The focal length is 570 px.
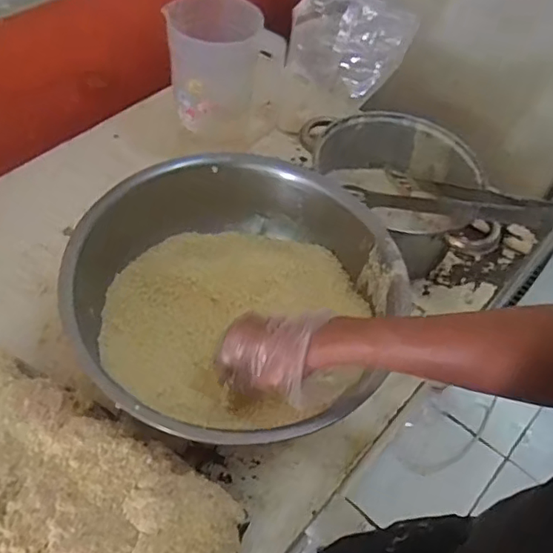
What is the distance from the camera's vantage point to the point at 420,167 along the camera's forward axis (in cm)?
86.1

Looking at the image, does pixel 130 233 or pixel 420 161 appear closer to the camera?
pixel 130 233

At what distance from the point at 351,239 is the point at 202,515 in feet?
1.25

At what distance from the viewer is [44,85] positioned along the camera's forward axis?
962mm

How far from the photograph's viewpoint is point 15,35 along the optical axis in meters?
0.89

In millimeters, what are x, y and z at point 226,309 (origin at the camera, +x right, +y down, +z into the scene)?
(-64, 42, 720)

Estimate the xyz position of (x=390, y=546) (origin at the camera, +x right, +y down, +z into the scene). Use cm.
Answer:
(9.0, 21.4, 44.4)

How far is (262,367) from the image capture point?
542 mm

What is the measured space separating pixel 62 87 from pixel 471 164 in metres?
0.68

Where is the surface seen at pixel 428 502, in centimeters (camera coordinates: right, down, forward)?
(39.7, 59.1, 147.7)

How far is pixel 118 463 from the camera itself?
21.73 inches

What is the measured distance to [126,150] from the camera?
95.6cm

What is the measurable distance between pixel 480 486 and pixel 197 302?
111.5 centimetres

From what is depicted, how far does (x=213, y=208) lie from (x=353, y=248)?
193 millimetres

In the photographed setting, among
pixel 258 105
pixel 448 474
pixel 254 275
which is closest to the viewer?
pixel 254 275

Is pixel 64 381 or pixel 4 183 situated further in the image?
pixel 4 183

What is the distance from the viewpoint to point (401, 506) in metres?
1.46

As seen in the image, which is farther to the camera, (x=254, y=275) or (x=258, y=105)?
(x=258, y=105)

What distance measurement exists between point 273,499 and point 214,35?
2.027 ft

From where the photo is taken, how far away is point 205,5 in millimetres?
802

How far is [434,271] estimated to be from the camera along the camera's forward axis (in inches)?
34.02

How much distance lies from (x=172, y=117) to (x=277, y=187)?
1.042ft

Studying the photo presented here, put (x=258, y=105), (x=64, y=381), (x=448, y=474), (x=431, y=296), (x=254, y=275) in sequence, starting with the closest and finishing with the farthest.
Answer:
(x=64, y=381)
(x=254, y=275)
(x=431, y=296)
(x=258, y=105)
(x=448, y=474)
